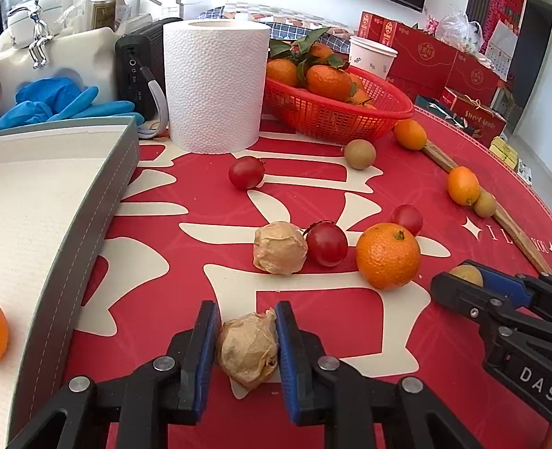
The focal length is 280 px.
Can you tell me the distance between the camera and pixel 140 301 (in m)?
0.121

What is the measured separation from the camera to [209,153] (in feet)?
0.686

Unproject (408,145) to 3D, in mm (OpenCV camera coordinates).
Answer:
(140, -83, 265)

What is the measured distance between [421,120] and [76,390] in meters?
0.462

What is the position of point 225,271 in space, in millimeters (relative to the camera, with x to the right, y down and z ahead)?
(-26, 24, 142)

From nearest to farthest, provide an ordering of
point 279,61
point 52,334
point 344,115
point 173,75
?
point 52,334 → point 173,75 → point 344,115 → point 279,61

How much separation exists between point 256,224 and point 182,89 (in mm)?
109

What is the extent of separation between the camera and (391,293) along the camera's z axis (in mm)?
149

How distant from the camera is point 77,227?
10.2cm

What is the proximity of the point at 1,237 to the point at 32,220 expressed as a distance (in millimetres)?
28

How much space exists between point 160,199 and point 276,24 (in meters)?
1.430

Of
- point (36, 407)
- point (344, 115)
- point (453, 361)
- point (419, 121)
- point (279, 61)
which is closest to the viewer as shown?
point (36, 407)

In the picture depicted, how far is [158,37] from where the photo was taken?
0.201 meters

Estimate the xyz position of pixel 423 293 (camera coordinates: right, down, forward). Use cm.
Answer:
(9.1, 4.0, 15.2)

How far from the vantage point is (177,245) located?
0.484 ft

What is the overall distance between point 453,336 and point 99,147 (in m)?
0.270

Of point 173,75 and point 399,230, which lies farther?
point 173,75

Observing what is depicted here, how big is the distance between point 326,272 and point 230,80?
13.8cm

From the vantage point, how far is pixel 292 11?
1.346 metres

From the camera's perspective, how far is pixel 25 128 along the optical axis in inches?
5.87

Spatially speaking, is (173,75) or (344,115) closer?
(173,75)

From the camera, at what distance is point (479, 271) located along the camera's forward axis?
0.144 metres

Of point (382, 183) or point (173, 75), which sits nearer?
point (173, 75)
